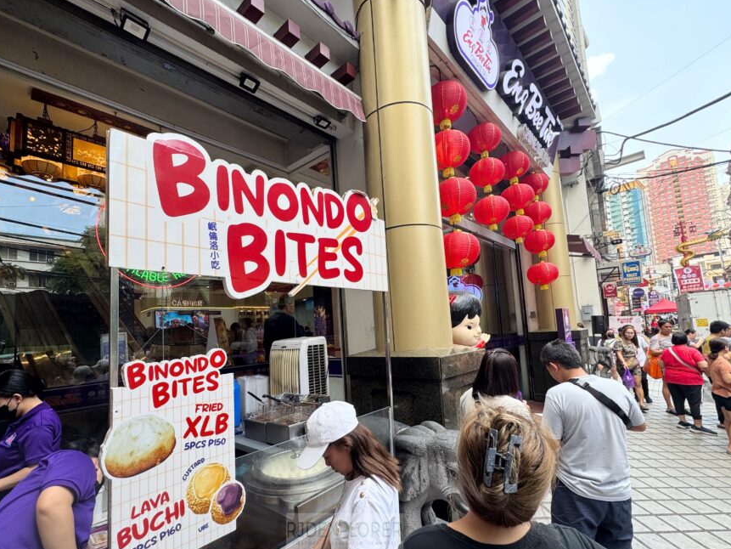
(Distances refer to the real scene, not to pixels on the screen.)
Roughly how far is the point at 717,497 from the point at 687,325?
67.1 ft

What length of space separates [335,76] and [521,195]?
416 centimetres

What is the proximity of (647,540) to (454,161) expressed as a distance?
15.1 ft

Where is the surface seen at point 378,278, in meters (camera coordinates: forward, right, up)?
(3.15, 0.10, -0.03)

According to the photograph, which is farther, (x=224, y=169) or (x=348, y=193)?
(x=348, y=193)

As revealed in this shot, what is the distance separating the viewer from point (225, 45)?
11.5 feet

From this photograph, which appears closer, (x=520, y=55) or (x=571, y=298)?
(x=520, y=55)

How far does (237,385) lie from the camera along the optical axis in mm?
3688

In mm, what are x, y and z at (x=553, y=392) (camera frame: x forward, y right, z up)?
(2840, 1397, -880)

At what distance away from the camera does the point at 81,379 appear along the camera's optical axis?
13.7ft

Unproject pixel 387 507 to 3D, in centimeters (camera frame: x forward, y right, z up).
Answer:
(175, 10, -110)

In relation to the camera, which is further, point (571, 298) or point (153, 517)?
point (571, 298)

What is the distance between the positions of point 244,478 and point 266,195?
5.72ft

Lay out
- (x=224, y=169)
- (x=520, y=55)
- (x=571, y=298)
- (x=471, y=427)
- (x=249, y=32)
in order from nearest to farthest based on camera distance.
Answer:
1. (x=471, y=427)
2. (x=224, y=169)
3. (x=249, y=32)
4. (x=520, y=55)
5. (x=571, y=298)

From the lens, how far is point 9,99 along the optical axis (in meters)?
3.91

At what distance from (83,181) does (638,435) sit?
32.0 ft

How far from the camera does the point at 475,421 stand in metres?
1.18

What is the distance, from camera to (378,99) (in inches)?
179

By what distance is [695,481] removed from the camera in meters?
4.98

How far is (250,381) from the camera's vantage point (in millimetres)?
3874

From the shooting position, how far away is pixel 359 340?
15.2ft

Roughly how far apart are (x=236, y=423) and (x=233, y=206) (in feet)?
8.37

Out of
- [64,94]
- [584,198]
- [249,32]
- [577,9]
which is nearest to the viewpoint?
[249,32]
